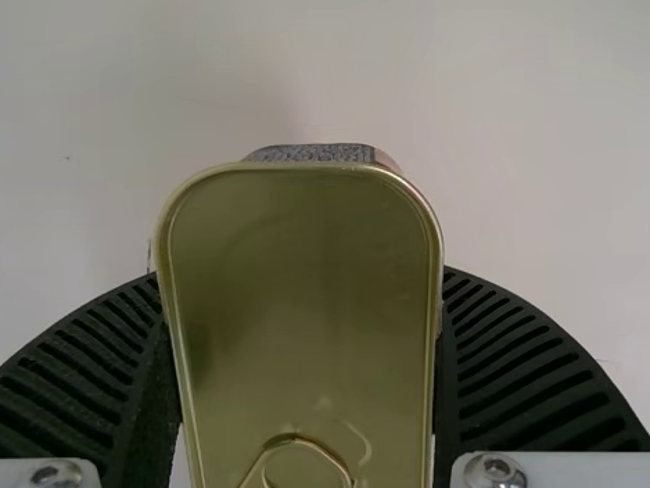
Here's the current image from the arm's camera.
**Question:** Give me the range from the camera to the spot at column 15, row 241. Answer in cm. Roughly is fine.
**Answer:** 23 centimetres

**Question:** Depth reading at the can @ column 305, row 347? Answer in cm. Roughly is fine.
**Answer:** 11 centimetres

**Question:** What depth does the camera see the spot at column 555, row 104 at? Answer in cm. Roughly is fine.
**Answer:** 20 centimetres

**Question:** Camera-wise, the spot at column 584, row 487 or the spot at column 410, row 404, which is closer?
**Answer:** the spot at column 584, row 487

**Question:** If I drew a straight line from the can @ column 305, row 347 to the spot at column 15, row 241, how long would it be? Answer in cm. Roughly is fine.
**Answer:** 18 centimetres

